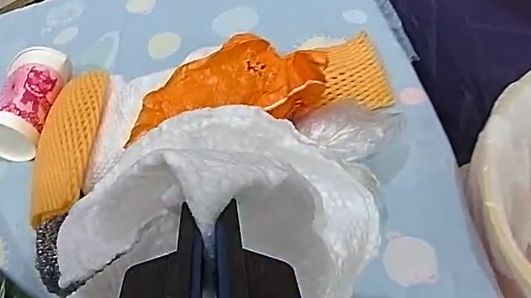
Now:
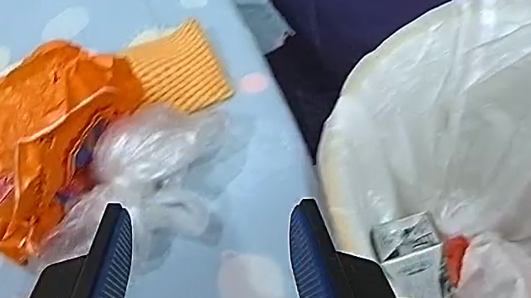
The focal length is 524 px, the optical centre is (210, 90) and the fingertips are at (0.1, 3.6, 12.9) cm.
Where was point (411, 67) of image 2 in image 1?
out of view
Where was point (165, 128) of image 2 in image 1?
[358, 121]
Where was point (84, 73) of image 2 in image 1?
[299, 64]
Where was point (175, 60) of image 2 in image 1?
[349, 66]
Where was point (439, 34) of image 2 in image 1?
out of view
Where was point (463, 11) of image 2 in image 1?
out of view
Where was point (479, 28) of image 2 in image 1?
out of view
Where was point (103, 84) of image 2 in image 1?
[313, 76]
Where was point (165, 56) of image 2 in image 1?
[340, 62]
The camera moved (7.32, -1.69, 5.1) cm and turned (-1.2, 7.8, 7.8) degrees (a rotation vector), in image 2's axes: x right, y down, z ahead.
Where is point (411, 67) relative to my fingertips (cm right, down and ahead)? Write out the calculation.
Same point in image 1: out of view, so can't triangulate
Depth by eye ≈ 30.9 cm
Right of the camera ≈ 12.5 cm
Down from the camera ≈ -1.5 cm
Offset = (right, down, depth) - fingertips = (12.5, -1.5, 30.9) - (0.1, 3.6, 12.9) = (12.4, -5.1, 18.0) cm
Would closing now pinch that exact spot? no
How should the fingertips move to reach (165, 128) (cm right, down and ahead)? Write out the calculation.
Same point in image 1: (358, 121)
Lens distortion: small
Corrected for the turn = (358, 121) rotated by (1.2, -7.8, -7.8) degrees = (286, 94)
Parallax in x = 286 - 165 = 121 px
Pixels from centre = 286 - 210 = 76 px
Depth = (focal length · move right - pixels from centre · move ahead) / parallax = (524 · 7.32 - 76 · 5.1) / 121 = (3835.68 - 387.6) / 121 = 3448.08 / 121 = 28.5 cm
Right of the camera = (x - centre x) · depth / focal length = (165 - 210) · 28.5 / 524 = -2.4 cm
Down from the camera = (y - centre y) · depth / focal length = (128 - 90) · 28.5 / 524 = 2.1 cm
Offset = (right, down, depth) - fingertips = (-2.4, 2.1, 28.5) - (0.1, 3.6, 12.9) = (-2.5, -1.5, 15.6) cm
Would closing now pinch that exact spot? no
